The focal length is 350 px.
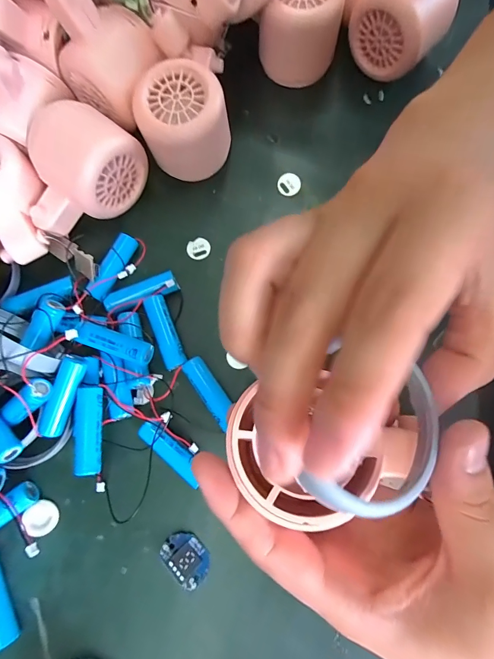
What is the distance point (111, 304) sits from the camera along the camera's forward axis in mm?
231

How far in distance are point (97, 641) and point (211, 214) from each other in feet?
0.90

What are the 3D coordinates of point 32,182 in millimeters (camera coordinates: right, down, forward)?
(-140, -96, 231)

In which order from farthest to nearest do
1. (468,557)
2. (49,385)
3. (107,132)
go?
(107,132) > (49,385) > (468,557)

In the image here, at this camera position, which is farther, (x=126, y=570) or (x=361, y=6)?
(x=361, y=6)

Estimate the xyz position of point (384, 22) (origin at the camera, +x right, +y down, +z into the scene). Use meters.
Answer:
(0.093, -0.207, 0.239)

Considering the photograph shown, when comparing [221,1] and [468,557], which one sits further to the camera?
[221,1]

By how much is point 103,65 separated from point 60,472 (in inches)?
10.22

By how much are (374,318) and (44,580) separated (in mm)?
246

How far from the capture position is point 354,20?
0.828 feet

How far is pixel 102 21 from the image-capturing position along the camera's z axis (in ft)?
0.72

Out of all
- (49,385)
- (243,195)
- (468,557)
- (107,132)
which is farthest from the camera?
(243,195)

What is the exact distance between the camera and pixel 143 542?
8.26 inches

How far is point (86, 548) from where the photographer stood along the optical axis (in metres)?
0.21

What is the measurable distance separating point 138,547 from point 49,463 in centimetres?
7.5

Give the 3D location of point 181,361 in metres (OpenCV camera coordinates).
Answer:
(-0.042, 0.020, 0.224)

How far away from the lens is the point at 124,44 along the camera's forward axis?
0.744ft

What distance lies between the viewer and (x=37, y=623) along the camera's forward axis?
202mm

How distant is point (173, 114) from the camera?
218 millimetres

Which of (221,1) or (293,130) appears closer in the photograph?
(221,1)

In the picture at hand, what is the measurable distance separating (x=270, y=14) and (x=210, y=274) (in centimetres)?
17.9

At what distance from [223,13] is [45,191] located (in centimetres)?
15.5

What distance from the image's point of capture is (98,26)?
21.9 cm
